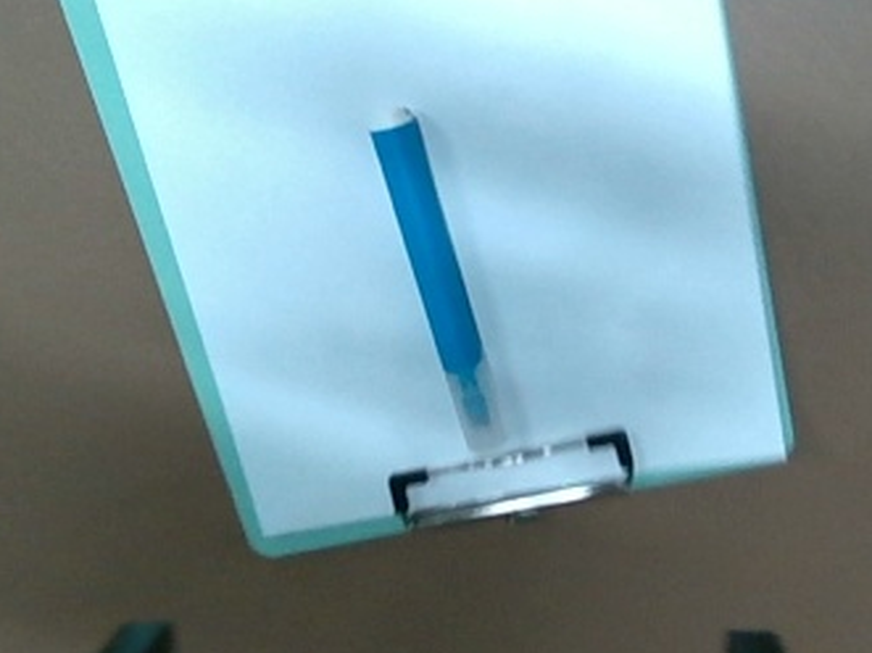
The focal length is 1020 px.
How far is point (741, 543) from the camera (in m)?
0.412
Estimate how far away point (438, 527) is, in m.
0.413
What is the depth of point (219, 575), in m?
0.422
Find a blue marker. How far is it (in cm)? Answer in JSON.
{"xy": [399, 140], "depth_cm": 35.1}
